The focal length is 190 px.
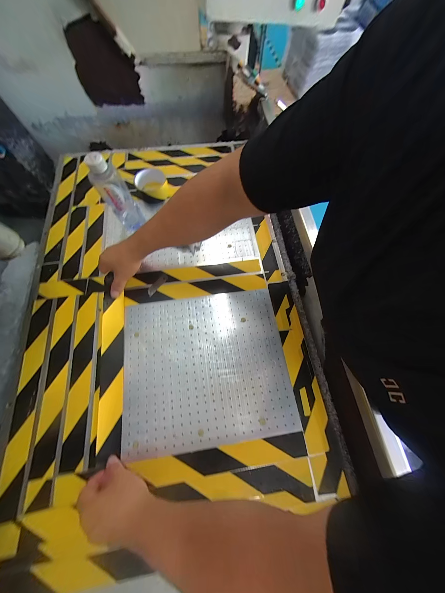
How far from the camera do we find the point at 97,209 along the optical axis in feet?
1.716

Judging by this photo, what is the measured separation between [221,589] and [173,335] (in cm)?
31.4

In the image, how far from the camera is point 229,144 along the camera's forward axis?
0.612 m

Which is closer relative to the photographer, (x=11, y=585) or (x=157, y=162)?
(x=11, y=585)

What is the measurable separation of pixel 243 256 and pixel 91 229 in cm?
41.8

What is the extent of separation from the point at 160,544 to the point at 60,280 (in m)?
0.498

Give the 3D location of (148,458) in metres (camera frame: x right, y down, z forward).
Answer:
(-0.131, 0.287, 0.332)

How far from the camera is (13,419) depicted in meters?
0.345

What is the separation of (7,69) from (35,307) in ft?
2.453

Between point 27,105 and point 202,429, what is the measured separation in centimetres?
112.8

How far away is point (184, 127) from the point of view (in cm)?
73.0

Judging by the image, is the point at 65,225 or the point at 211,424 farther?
the point at 65,225

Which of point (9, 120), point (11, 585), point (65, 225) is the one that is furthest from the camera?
point (9, 120)

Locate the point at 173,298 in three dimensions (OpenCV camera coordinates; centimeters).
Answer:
(-11.2, 0.6, 43.4)

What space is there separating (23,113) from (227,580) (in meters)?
1.218

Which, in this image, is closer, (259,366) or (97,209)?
(259,366)

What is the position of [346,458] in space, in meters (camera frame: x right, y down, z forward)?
(0.233, 0.304, 0.352)

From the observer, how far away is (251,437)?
1.132 feet

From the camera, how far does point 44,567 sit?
27.9cm

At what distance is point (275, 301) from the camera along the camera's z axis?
43.7 cm

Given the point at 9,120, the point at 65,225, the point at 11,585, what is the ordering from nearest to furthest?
the point at 11,585 → the point at 65,225 → the point at 9,120

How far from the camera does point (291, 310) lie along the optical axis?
430mm

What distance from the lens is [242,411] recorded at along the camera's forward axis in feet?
1.182
